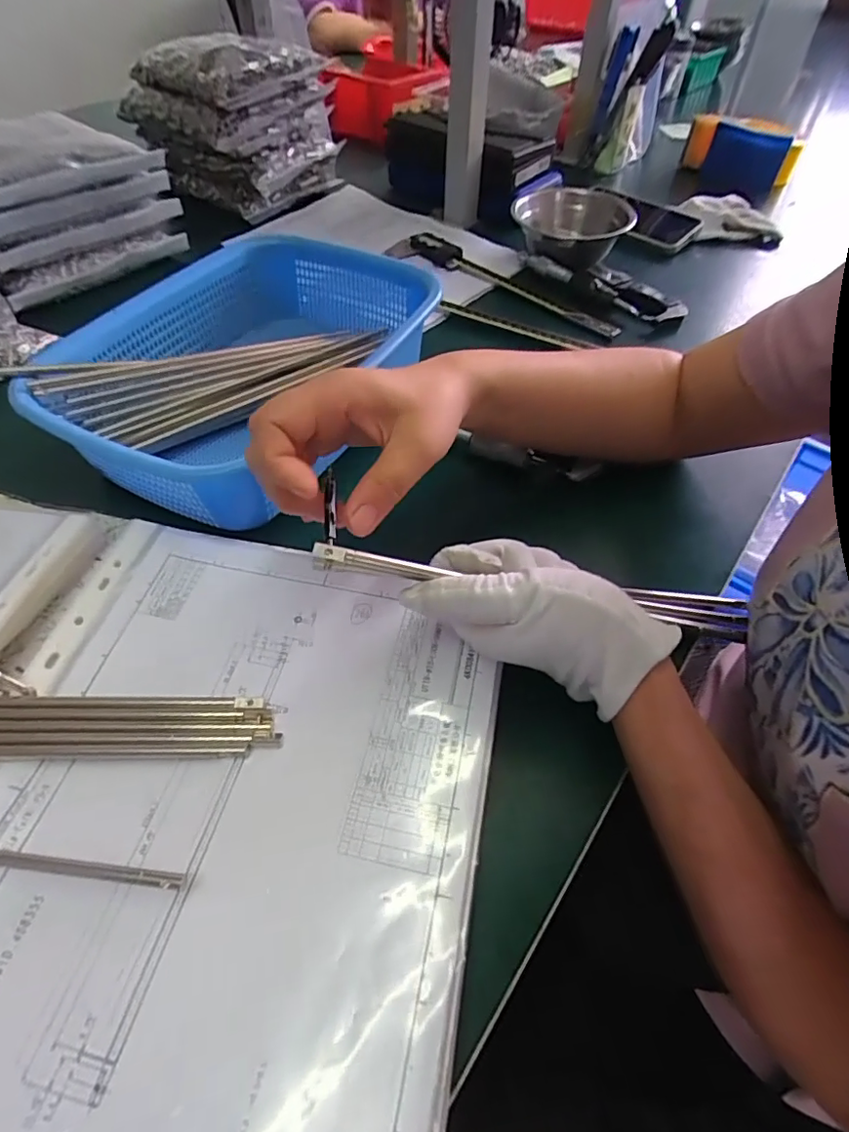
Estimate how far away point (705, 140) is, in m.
0.727
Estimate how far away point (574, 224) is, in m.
0.580
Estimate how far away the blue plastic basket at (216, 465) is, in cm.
43.5
